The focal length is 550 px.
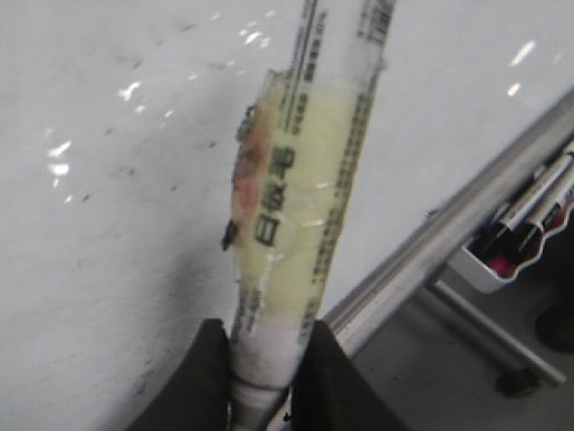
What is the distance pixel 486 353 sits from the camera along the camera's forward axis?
1.203 metres

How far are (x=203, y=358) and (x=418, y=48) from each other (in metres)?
0.165

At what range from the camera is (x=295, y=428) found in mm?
105

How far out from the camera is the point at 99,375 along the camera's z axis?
15.5 centimetres

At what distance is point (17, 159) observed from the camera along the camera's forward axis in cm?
13.6

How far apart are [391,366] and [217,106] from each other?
3.537ft

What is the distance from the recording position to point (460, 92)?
0.770 feet

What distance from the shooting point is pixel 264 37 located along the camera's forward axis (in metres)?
0.174

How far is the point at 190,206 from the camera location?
0.544ft

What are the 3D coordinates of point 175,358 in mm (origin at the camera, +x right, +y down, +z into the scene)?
(-34, 44, 169)

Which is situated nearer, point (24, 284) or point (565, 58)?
point (24, 284)

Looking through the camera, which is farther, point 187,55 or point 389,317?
point 389,317

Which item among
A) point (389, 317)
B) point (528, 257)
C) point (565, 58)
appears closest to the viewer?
point (389, 317)

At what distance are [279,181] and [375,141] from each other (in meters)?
0.117

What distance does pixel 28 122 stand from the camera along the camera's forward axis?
0.136 m

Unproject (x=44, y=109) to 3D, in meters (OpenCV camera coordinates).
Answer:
(-0.062, -0.027, 0.138)

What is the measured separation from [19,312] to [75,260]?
0.061 feet

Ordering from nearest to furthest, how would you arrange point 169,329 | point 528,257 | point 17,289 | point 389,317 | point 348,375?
point 348,375, point 17,289, point 169,329, point 389,317, point 528,257

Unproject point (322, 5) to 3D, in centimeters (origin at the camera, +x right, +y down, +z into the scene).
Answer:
(0.6, -3.6, 9.3)

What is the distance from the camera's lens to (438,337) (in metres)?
1.208

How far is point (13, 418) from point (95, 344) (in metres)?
0.026

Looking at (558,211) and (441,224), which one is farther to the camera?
(558,211)

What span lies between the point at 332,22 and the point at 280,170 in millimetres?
27
